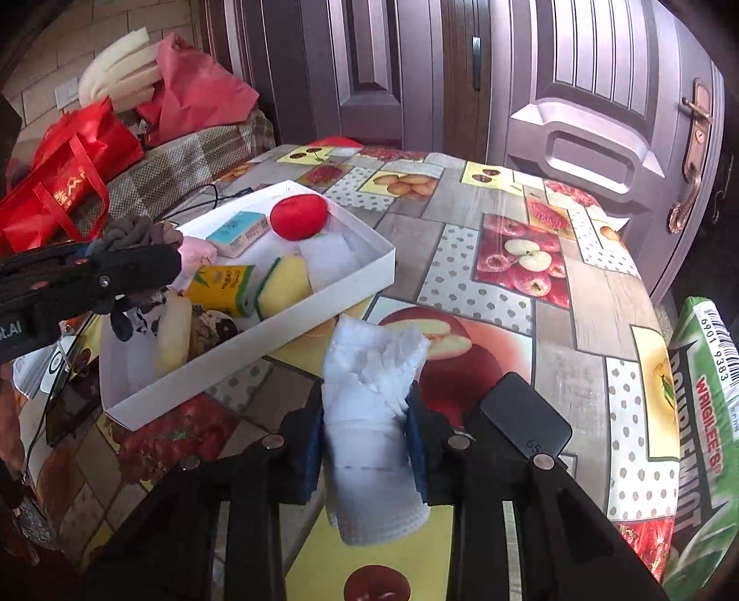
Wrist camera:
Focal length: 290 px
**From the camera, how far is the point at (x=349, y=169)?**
52.1 cm

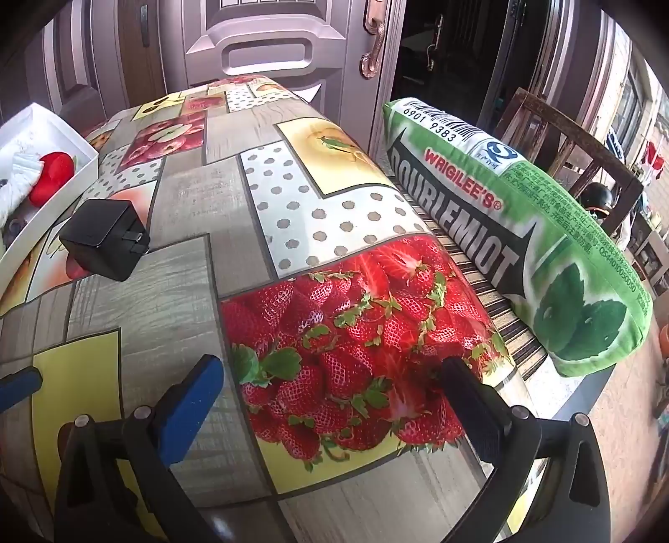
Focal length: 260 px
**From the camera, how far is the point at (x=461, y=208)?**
38.7 cm

